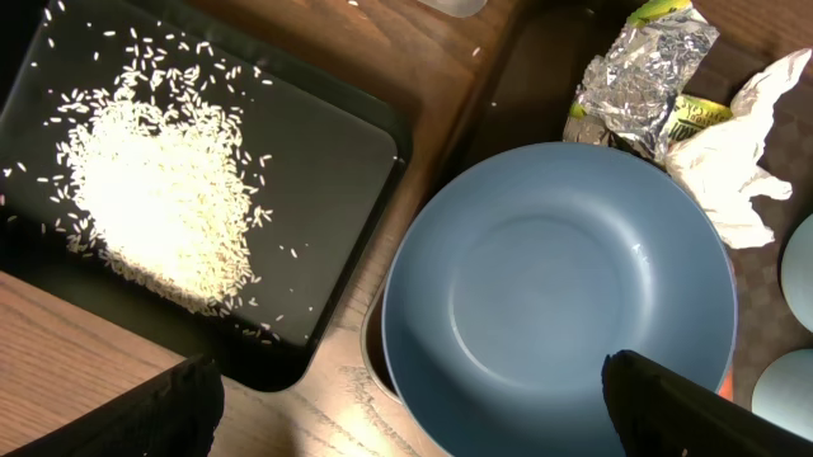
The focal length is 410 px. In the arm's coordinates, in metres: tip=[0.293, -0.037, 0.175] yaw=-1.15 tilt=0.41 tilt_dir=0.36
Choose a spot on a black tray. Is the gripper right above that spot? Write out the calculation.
Black tray: pixel (332, 132)
Spot straight below the gripper: (402, 276)
Gap right in the image ≈ -0.047 m
Gap up in the image ≈ 0.089 m
Image right, in the arm's axes = (cos(yaw), sin(yaw)) = (cos(-1.15), sin(-1.15)) = (0.408, -0.913)
Image up, in the arm's axes = (-sin(yaw), cos(yaw)) = (0.913, 0.408)
Move = gap right * image right + gap up * image up = -0.047 * (0.408, -0.913) + 0.089 * (0.913, 0.408) = (0.062, 0.079) m
Target = tip + move = (0.293, -0.037) + (0.062, 0.079) = (0.355, 0.042) m
Length of the move = sqrt(0.062^2 + 0.079^2) = 0.100 m
Lined up (within 0.02 m)? 0.100 >= 0.02, so no
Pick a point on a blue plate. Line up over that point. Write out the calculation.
Blue plate: pixel (560, 267)
Spot straight below the gripper: (402, 276)
Gap right in the image ≈ 0.107 m
Gap up in the image ≈ 0.001 m
Image right, in the arm's axes = (cos(yaw), sin(yaw)) = (cos(-1.15), sin(-1.15)) = (0.408, -0.913)
Image up, in the arm's axes = (-sin(yaw), cos(yaw)) = (0.913, 0.408)
Move = gap right * image right + gap up * image up = 0.107 * (0.408, -0.913) + 0.001 * (0.913, 0.408) = (0.045, -0.097) m
Target = tip + move = (0.293, -0.037) + (0.045, -0.097) = (0.338, -0.134) m
Length of the move = sqrt(0.045^2 + (-0.097)^2) = 0.107 m
Lined up before moving (within 0.02 m)? 0.107 >= 0.02, so no
